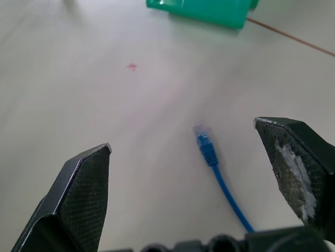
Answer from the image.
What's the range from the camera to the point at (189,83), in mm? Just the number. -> 227
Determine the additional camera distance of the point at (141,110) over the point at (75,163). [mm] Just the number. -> 144
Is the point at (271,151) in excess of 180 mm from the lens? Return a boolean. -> False
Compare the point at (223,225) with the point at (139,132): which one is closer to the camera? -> point at (223,225)
